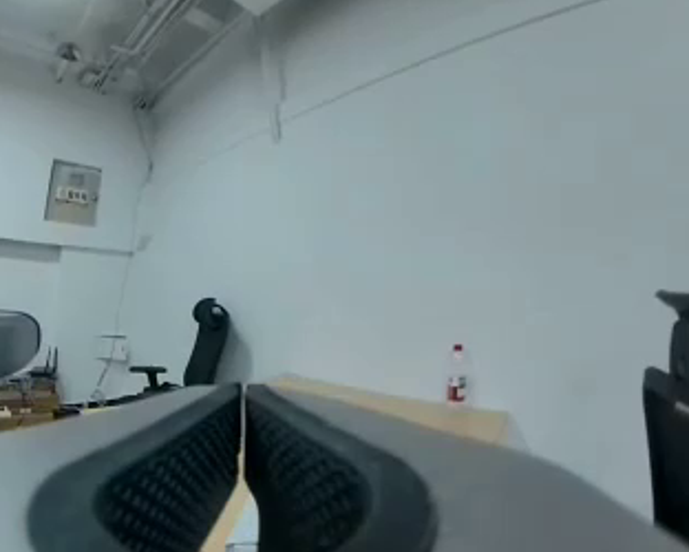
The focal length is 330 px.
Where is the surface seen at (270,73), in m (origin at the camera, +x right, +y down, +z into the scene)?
(-0.417, -1.281, 1.837)

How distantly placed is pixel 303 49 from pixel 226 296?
1641 millimetres

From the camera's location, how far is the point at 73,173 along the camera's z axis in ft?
7.216

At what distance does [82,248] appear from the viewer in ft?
7.617

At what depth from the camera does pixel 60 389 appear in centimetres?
220.1

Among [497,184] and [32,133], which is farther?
[32,133]

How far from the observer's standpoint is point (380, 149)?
4.830 ft

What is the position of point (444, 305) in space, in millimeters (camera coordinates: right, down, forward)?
(383, 116, 1320)

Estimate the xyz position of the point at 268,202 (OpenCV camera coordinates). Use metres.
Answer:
(-0.430, -0.425, 1.857)

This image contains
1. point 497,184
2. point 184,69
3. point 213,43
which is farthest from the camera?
point 184,69

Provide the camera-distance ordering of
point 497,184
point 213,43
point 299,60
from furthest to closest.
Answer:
point 213,43 → point 299,60 → point 497,184

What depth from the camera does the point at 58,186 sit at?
210.1 cm

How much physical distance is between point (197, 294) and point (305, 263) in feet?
3.242

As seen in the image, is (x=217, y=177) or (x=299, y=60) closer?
(x=299, y=60)

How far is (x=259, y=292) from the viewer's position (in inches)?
73.35

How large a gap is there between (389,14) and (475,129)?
0.808 m

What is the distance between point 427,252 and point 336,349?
599 millimetres

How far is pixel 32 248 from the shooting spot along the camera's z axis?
78.13 inches

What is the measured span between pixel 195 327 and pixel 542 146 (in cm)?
220.4

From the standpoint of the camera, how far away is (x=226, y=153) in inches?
82.86

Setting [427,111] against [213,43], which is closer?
[427,111]

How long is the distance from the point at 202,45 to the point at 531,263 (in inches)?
111.28

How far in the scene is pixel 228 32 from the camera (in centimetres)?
200.9
